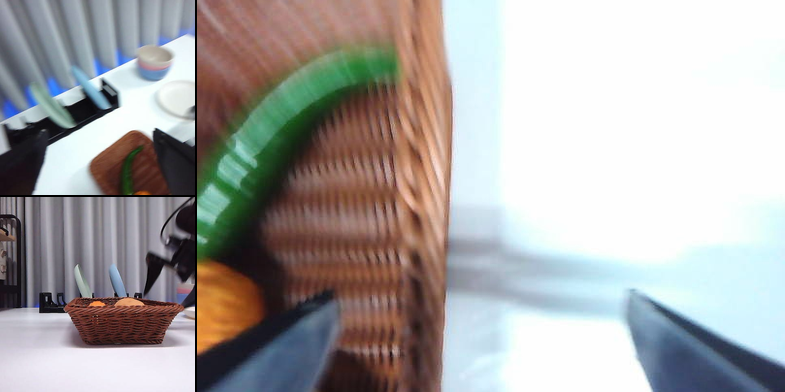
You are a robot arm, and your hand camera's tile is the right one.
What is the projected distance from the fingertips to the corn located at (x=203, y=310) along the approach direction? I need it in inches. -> 2 inches
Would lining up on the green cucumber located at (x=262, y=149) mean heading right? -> no
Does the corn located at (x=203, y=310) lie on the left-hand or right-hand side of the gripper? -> left
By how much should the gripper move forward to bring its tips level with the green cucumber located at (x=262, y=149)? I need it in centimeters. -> 10 centimeters
